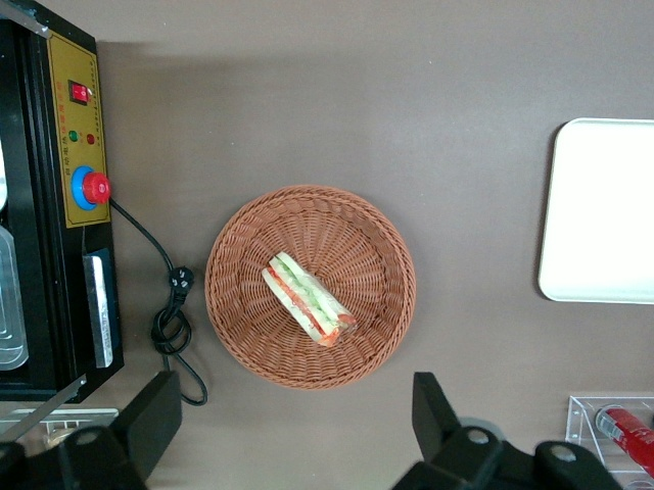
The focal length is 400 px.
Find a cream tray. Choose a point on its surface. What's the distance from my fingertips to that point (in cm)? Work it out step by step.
Where the fingertips would meet: at (300, 377), depth ~ 16.3 cm
Cream tray: at (602, 214), depth ~ 57.8 cm
Forward = object depth - fingertip depth = 57.8 - 16.3 = 41.5 cm
Right of the fingertips ~ 41.2 cm
Down from the fingertips ~ -10.5 cm
Total distance = sqrt(forward**2 + right**2 + down**2) = sqrt(41.5**2 + 41.2**2 + (-10.5)**2) = 59.4 cm
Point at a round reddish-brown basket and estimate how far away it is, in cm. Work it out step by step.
Location: (245, 327)
Edge pixels: (205, 287), (415, 287)
Apparent span = 415 - 205 = 210 px
Physical span ~ 29.0 cm
Depth = focal length * physical span / apparent span = 400 * 29.0 / 210 = 55.2 cm
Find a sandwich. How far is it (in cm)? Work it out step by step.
Location: (307, 299)
Edge pixels: (291, 314), (320, 285)
Apparent span = sqrt((320 - 291)**2 + (314 - 285)**2) = 41 px
Physical span ~ 5.3 cm
Depth = focal length * physical span / apparent span = 400 * 5.3 / 41 = 51.7 cm
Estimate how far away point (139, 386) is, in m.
0.636
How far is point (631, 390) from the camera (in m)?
0.623
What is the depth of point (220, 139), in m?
0.573
